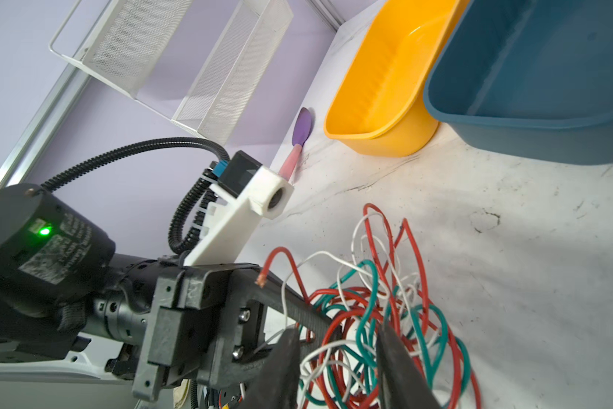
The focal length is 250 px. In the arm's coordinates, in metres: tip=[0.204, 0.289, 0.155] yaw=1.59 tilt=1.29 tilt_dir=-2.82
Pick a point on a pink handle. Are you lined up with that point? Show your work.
Pink handle: pixel (289, 166)
Going straight down, the gripper lands at: (471, 370)
Error right in the image ≈ -0.236 m
Error up in the image ≈ 0.344 m
Image right, in the arm's axes = (cos(yaw), sin(yaw)) = (cos(1.59), sin(1.59)) = (-0.019, 1.000)
Image up, in the arm's axes = (-sin(yaw), cos(yaw)) = (-1.000, -0.019)
Move = error right × image right + error up × image up = -0.236 × (-0.019, 1.000) + 0.344 × (-1.000, -0.019) = (-0.340, -0.243) m
Goal = tip + move = (0.204, 0.289) + (-0.340, -0.243) = (-0.136, 0.046) m
Length of the move = √((-0.340)² + (-0.243)²) = 0.418 m
Lined up (within 0.02 m)? 0.418 ≥ 0.02, so no
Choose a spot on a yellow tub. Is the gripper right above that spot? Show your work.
Yellow tub: pixel (424, 23)
Going straight down, the gripper lands at: (471, 370)
Error right in the image ≈ 0.078 m (measured parallel to the ground, though from here the point appears left of the landing spot)
Error up in the image ≈ 0.415 m
Image right, in the arm's axes = (cos(yaw), sin(yaw)) = (cos(1.59), sin(1.59)) = (-0.019, 1.000)
Image up, in the arm's axes = (-sin(yaw), cos(yaw)) = (-1.000, -0.019)
Move = error right × image right + error up × image up = 0.078 × (-0.019, 1.000) + 0.415 × (-1.000, -0.019) = (-0.416, 0.070) m
Goal = tip + move = (0.204, 0.289) + (-0.416, 0.070) = (-0.212, 0.359) m
Length of the move = √((-0.416)² + 0.070²) = 0.422 m
Lined up (within 0.02 m)? 0.422 ≥ 0.02, so no
